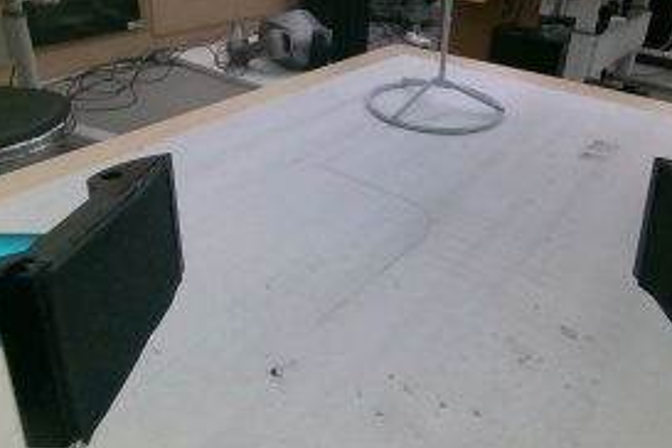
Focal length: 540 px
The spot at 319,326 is 0.0 cm above the table.
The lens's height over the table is 19.3 cm.
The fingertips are 13.7 cm off the table.
